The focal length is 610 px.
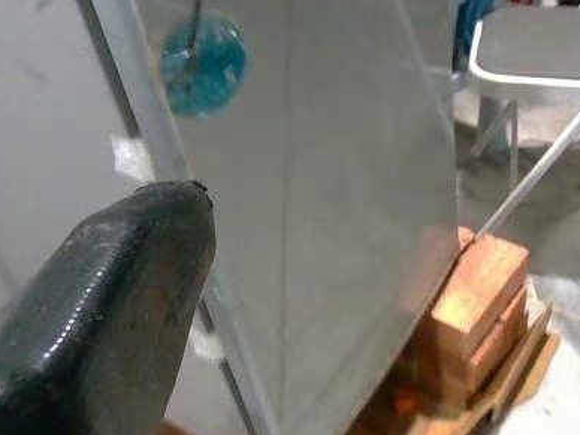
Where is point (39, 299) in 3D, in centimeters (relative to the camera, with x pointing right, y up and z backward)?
(-2.6, -0.9, -6.8)

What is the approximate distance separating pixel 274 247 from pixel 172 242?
455 mm

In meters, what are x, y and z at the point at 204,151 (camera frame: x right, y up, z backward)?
(-0.060, 0.048, -0.439)

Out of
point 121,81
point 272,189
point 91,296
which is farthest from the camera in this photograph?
point 272,189

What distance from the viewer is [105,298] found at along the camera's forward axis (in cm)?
6.8

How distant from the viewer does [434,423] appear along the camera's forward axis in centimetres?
92.0

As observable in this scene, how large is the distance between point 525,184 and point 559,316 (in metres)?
0.248

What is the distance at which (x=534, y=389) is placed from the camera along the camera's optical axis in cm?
95.4

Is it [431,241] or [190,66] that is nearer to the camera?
[190,66]

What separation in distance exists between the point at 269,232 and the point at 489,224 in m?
0.723

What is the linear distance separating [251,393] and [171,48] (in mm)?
339

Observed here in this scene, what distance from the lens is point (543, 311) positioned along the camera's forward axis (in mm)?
1001

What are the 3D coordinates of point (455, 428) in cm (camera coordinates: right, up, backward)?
(24.6, -31.3, -89.5)

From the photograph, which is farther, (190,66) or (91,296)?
(190,66)

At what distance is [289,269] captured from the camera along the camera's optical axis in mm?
564

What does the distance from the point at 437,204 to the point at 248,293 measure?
0.393 meters

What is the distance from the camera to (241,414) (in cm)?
60.8

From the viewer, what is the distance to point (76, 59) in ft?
1.272

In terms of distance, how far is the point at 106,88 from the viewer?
1.269ft

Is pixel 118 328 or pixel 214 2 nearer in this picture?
pixel 118 328

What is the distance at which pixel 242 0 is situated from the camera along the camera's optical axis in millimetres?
426

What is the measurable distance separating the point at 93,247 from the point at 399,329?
2.532ft

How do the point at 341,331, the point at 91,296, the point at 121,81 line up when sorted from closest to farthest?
the point at 91,296
the point at 121,81
the point at 341,331
